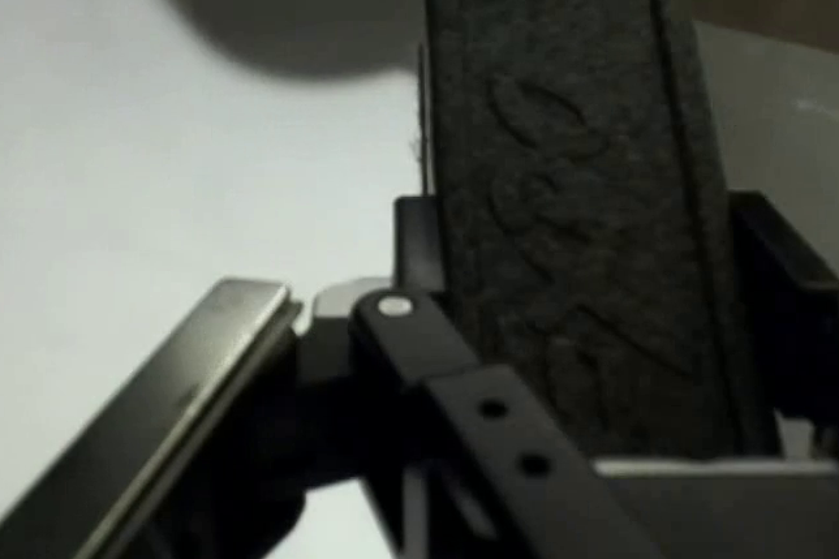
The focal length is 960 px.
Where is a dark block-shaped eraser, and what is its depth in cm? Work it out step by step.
Pixel: (571, 116)
Edge pixels: (439, 243), (723, 186)
Apparent span = sqrt((723 - 439)**2 + (243 - 186)**2) = 290 px
True span ~ 4.9 cm
Distance from the camera = focal length * true span / apparent span = 960 * 4.9 / 290 = 16.2 cm
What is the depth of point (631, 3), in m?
0.177
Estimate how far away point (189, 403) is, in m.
0.102
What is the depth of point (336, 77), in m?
0.483
